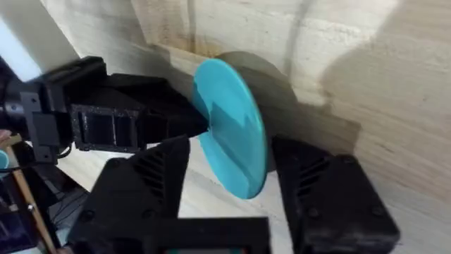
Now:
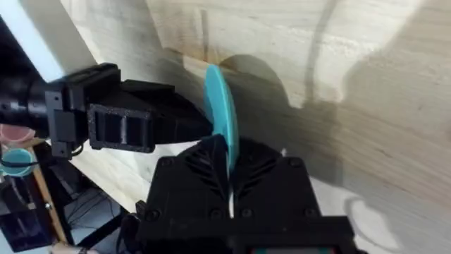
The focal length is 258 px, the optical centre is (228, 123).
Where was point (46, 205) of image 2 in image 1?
[29, 207]
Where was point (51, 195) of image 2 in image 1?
[34, 196]
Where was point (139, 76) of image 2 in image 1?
[122, 70]
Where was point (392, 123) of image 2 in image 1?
[395, 116]
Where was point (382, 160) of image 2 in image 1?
[383, 155]
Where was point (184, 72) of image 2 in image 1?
[171, 65]
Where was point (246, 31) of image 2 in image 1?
[237, 19]
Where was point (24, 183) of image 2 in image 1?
[4, 184]
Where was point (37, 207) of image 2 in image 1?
[20, 208]
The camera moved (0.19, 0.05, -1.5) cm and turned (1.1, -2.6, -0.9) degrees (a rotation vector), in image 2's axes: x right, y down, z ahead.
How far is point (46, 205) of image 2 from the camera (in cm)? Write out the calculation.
Same point in image 1: (29, 207)
Lens distortion: small
Corrected for the turn = (29, 207) rotated by (-1.1, 2.6, 0.9) degrees = (45, 207)
Parallax in y = 207 − 205 = 2 px, too small to triangulate
Depth by eye ≈ 133.6 cm
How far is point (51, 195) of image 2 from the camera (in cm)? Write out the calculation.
Same point in image 1: (34, 196)
Lens distortion: small
Corrected for the turn = (34, 196) rotated by (-1.1, 2.6, 0.9) degrees = (50, 196)
Parallax in x = 50 − 51 = -1 px, too small to triangulate
Depth by eye ≈ 134.2 cm
